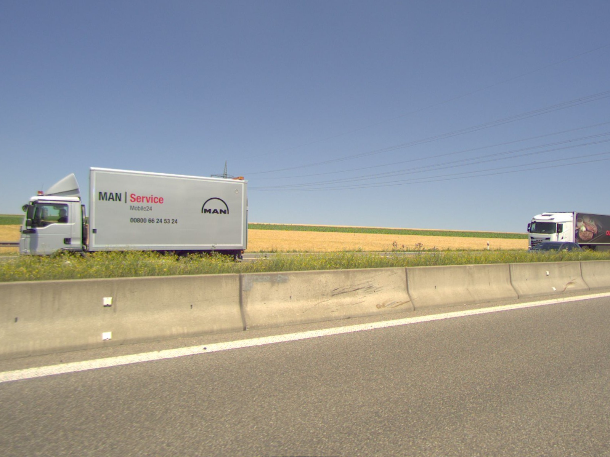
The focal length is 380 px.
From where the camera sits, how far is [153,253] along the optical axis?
7.21 metres

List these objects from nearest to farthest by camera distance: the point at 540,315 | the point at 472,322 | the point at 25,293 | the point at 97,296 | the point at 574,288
1. the point at 25,293
2. the point at 97,296
3. the point at 472,322
4. the point at 540,315
5. the point at 574,288

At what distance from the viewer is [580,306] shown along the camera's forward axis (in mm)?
7757

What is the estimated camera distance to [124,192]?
1240 cm

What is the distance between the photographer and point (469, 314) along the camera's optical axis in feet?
22.5

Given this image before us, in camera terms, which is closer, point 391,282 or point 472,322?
point 472,322

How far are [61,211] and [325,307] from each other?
9.58 metres

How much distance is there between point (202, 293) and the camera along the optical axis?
18.0ft

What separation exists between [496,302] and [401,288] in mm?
2372

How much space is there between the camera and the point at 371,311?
6.81 meters

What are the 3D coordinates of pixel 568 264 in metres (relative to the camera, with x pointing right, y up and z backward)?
(7.67, -0.99, -10.90)

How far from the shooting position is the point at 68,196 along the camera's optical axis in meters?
11.6

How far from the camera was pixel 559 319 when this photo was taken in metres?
6.60

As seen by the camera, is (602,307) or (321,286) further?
(602,307)

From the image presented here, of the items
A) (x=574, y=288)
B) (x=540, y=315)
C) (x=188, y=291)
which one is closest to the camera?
(x=188, y=291)

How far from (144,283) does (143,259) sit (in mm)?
1292

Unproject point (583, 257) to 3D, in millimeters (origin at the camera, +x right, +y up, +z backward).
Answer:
(8440, -858, -11383)

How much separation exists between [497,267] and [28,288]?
9251 mm

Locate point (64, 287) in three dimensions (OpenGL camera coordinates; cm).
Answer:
(-296, -70, -462)

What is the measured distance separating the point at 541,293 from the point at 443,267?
341 cm

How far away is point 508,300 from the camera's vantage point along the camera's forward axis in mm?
8320

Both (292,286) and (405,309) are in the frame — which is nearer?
(292,286)

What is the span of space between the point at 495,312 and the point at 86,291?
6.81 metres
